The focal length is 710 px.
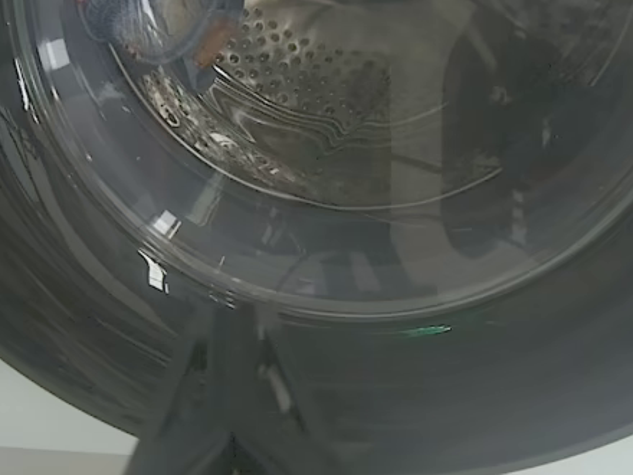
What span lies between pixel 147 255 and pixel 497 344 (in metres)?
0.195

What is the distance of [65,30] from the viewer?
1.135ft

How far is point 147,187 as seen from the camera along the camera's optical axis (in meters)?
0.383

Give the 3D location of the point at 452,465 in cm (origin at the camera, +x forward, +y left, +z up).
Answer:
(39.2, -7.5, -12.6)

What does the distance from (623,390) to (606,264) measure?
6.8cm

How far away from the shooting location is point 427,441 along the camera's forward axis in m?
0.393

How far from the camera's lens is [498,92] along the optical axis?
14.69 inches

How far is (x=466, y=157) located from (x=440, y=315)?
8.7 centimetres

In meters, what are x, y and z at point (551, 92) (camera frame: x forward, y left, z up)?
(0.363, -0.118, 0.073)

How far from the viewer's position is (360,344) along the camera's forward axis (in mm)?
393

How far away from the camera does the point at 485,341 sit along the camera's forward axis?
385 mm

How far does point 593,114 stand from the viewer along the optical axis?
35.4 centimetres

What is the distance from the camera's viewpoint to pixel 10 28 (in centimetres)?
32.1

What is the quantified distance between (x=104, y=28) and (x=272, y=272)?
0.161 m

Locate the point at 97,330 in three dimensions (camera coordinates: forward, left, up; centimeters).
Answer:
(38.2, 12.2, -5.2)

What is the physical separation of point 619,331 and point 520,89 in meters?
0.132

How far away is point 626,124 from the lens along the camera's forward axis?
34.5cm

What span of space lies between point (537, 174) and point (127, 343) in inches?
9.38
